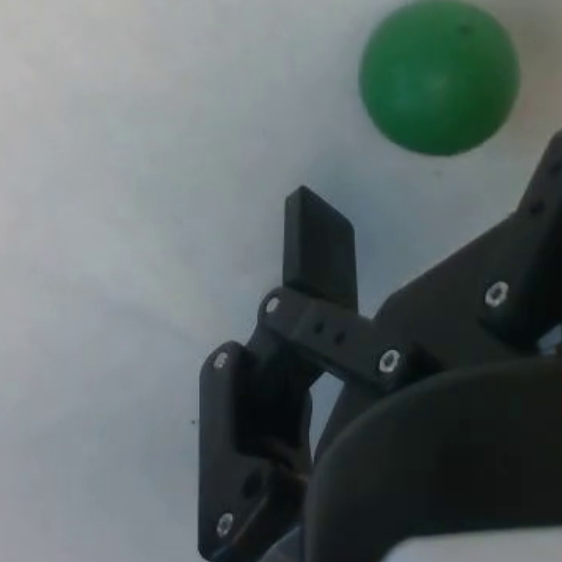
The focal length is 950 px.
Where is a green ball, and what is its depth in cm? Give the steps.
Location: (438, 65)
Edge pixels: (403, 147), (474, 6)
Size in pixels = √((474 - 403)² + (147 - 6)²) = 158 px
Actual size ≈ 4.1 cm
Distance = focal length · actual size / size in pixels = 950 · 4.1 / 158 = 24.7 cm
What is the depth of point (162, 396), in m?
0.400
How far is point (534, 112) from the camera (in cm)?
29.4
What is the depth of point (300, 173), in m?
0.319
